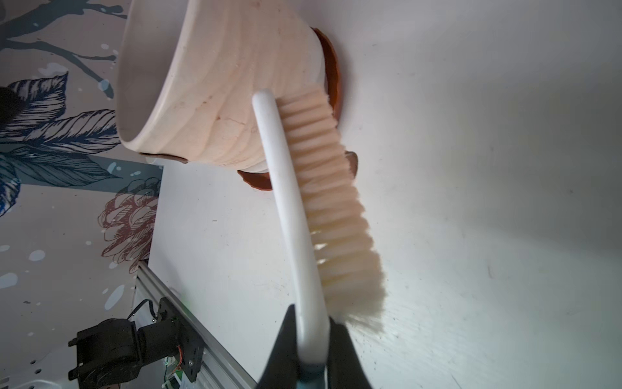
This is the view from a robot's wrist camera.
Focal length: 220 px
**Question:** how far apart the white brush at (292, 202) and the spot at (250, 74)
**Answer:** Approximately 5.4 inches

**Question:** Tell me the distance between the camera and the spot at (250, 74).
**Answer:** Approximately 6.6 inches

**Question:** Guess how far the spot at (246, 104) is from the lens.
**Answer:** Approximately 7.1 inches

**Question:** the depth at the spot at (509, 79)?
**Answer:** Approximately 6.9 inches

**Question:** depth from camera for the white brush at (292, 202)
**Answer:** Approximately 2.8 inches

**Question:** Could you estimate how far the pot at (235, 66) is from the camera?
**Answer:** Approximately 6.2 inches

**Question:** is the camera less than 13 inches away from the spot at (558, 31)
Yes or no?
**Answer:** Yes

